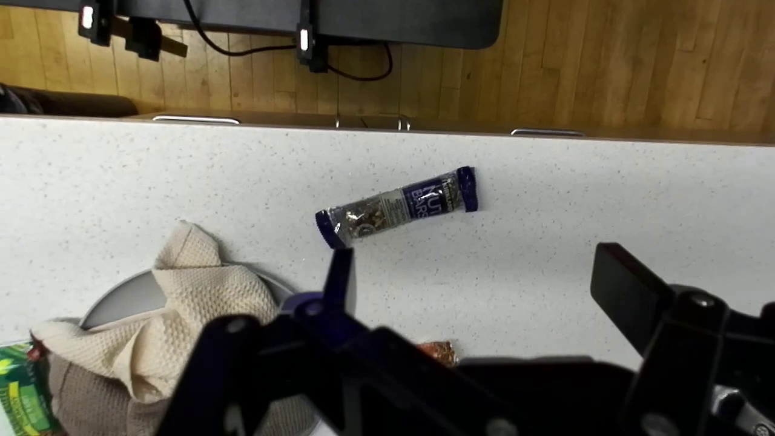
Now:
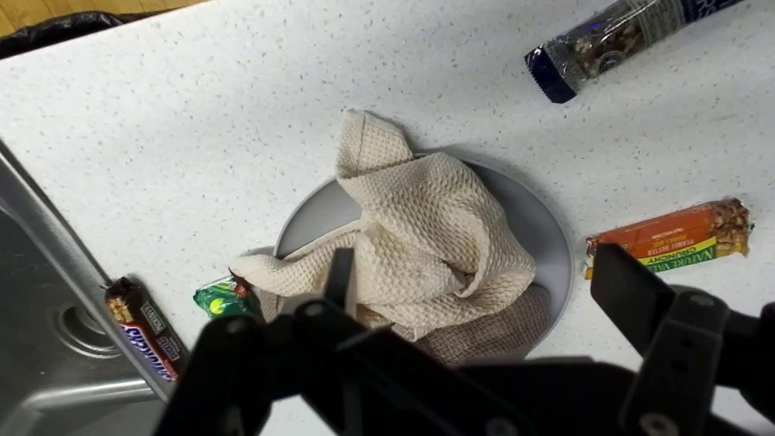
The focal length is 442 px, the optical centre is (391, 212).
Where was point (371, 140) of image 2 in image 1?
[191, 245]
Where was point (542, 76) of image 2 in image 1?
[324, 229]
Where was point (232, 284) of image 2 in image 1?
[28, 348]
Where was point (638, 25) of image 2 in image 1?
[383, 212]
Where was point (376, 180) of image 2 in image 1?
[182, 275]
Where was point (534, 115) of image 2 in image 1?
[319, 254]
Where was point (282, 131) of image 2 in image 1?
[122, 223]
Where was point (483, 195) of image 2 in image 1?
[267, 304]
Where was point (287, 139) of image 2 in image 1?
[124, 230]
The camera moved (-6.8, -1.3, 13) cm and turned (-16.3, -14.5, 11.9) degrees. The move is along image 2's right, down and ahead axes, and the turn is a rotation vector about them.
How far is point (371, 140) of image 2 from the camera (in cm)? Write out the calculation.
In image 1: (191, 245)
Lens distortion: small
With the camera's turn undone = (191, 245) rotated by (16.3, 14.5, -11.9) degrees = (311, 147)
Shift in x = 311 - 371 = -60 px
Pixels from centre = 311 - 391 = -80 px
Depth = (focal length * move right - pixels from centre * move ahead) / shift = (442 * (-6.8) - (-80) * 13) / (-60) = (-3005.6 - (-1040)) / (-60) = -1965.6 / (-60) = 32.8 cm
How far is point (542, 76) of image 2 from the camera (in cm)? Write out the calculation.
In image 1: (324, 229)
Lens distortion: small
With the camera's turn undone = (324, 229) rotated by (16.3, 14.5, -11.9) degrees = (428, 104)
Shift in x = 428 - 542 = -114 px
Pixels from centre = 428 - 391 = 37 px
Depth = (focal length * move right - pixels from centre * move ahead) / shift = (442 * (-6.8) - 37 * 13) / (-114) = (-3005.6 - 481) / (-114) = -3486.6 / (-114) = 30.6 cm
